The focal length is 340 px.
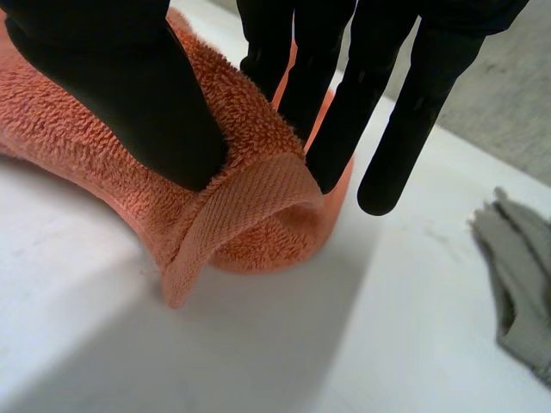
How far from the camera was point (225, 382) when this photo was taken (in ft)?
0.359

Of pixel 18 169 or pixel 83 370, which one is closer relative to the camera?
pixel 83 370

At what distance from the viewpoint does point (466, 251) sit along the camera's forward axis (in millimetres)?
237

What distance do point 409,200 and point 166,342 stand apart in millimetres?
221

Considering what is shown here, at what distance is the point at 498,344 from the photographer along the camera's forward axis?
6.85 inches

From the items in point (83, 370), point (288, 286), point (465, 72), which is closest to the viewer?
point (83, 370)

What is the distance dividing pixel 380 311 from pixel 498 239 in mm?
135

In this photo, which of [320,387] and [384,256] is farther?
[384,256]

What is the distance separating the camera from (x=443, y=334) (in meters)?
0.165

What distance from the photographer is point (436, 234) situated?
241 mm

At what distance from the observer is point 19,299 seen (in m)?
0.105

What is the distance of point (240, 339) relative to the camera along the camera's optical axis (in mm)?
123

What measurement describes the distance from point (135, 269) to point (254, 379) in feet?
0.190

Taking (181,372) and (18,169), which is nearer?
(181,372)

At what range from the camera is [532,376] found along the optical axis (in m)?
0.165

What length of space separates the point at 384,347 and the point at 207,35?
441 millimetres

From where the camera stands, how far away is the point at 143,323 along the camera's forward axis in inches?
4.45

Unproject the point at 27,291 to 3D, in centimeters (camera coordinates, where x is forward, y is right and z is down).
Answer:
(10.7, -7.8, 2.8)

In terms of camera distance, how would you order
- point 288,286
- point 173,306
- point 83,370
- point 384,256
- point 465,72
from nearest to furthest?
1. point 83,370
2. point 173,306
3. point 288,286
4. point 384,256
5. point 465,72

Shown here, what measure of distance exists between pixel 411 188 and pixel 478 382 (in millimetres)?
174

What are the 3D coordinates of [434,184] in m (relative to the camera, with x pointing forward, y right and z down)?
(0.318, 0.152, -0.018)

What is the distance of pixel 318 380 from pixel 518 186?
46.1 cm

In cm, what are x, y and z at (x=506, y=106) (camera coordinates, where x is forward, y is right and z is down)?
(51.3, 35.8, -14.9)
